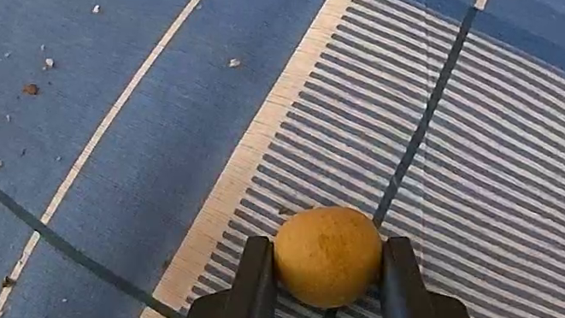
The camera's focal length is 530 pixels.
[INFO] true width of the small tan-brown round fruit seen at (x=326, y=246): 2.3 centimeters
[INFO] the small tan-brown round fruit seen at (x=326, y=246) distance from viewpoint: 11.0 centimeters
